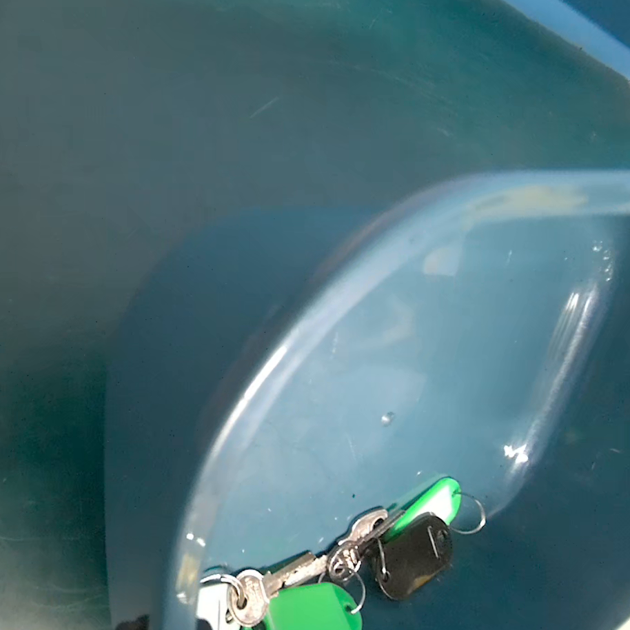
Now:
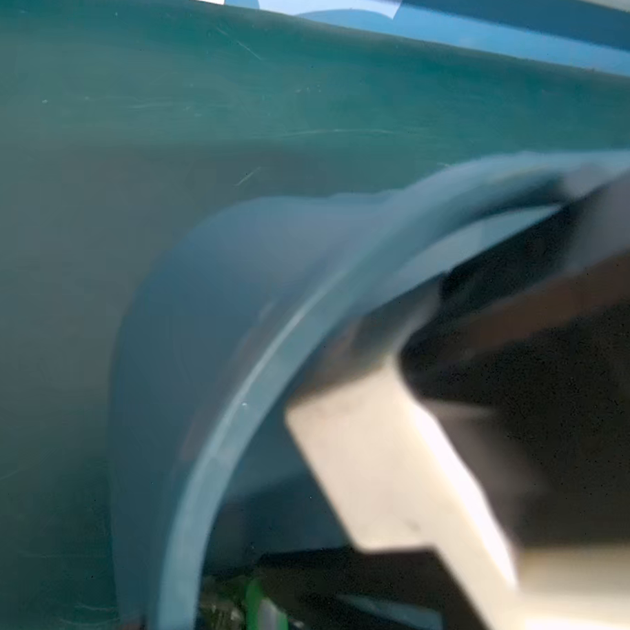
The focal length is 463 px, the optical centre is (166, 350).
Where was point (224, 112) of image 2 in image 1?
[249, 15]
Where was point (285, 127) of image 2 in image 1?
[309, 51]
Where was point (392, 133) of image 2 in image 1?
[407, 83]
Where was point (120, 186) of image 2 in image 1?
[125, 92]
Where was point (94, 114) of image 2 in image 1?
out of view
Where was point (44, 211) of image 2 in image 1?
[30, 110]
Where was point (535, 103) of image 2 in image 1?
[530, 76]
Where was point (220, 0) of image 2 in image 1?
out of view
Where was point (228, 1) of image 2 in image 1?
out of view
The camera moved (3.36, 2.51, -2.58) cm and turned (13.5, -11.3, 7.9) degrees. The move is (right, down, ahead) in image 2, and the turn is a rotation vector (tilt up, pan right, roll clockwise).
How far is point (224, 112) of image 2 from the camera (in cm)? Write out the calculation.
Match in image 1: (249, 15)
Lens distortion: small, but non-square pixels can throw off triangulation
Estimated depth: about 25.7 cm
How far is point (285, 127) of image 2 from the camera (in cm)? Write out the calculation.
Match in image 1: (309, 51)
Lens distortion: small, but non-square pixels can throw off triangulation
Estimated depth: about 26.6 cm
